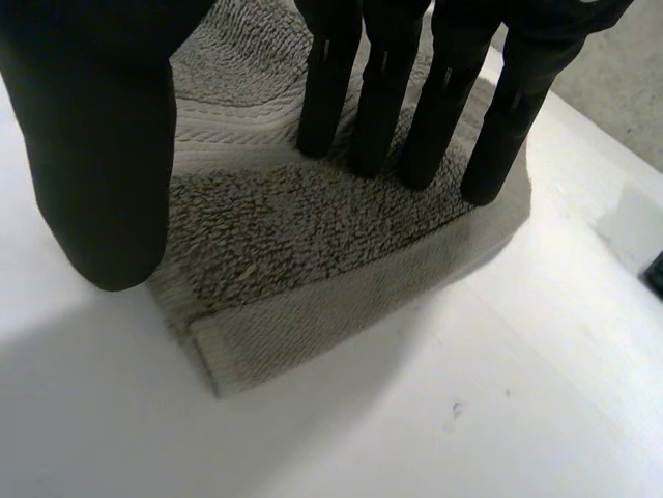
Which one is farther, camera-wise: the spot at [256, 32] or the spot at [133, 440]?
the spot at [256, 32]

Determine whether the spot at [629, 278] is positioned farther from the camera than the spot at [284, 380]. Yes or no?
yes

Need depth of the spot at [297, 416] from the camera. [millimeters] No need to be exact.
124mm

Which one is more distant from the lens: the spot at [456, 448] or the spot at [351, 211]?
the spot at [351, 211]

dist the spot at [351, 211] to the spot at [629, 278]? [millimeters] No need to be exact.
182mm

